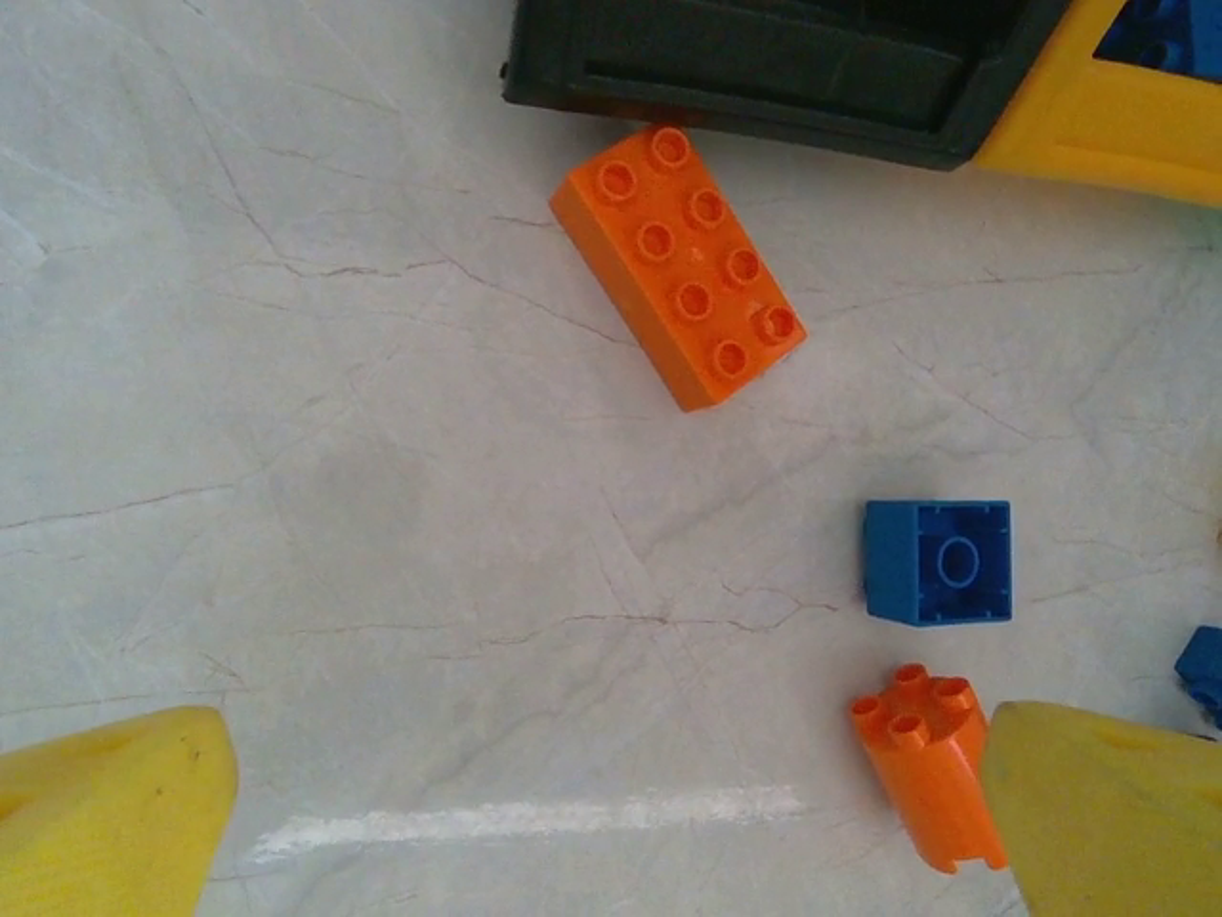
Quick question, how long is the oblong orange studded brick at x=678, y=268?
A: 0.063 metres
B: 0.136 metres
A

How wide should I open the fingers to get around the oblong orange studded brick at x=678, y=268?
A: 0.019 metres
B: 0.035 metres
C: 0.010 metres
B

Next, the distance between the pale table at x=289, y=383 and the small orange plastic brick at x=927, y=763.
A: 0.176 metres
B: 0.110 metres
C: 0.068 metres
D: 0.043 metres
A

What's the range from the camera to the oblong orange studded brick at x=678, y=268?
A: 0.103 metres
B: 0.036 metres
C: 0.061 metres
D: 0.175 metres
D

